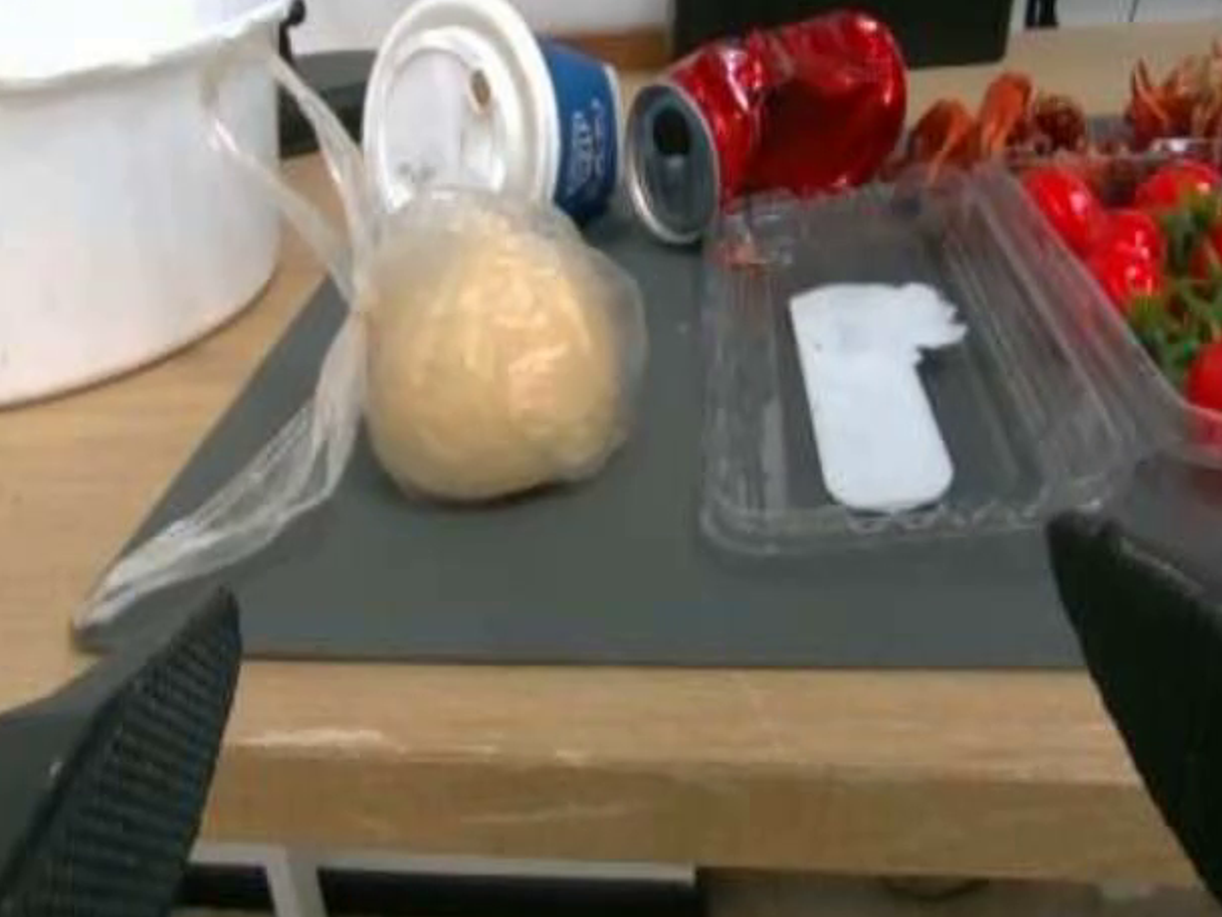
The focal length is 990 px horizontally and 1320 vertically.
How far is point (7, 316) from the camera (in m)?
0.350
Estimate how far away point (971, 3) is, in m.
0.659
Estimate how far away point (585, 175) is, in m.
0.431
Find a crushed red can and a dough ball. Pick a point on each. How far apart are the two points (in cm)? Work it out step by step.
Crushed red can: pixel (794, 109), depth ≈ 43.6 cm
Dough ball: pixel (499, 360), depth ≈ 27.2 cm
Offset across the image ≈ 15.8 cm
Depth offset = 43.6 - 27.2 = 16.4 cm
Distance = sqrt(offset across the image^2 + depth offset^2) = sqrt(15.8^2 + 16.4^2) = 22.8 cm
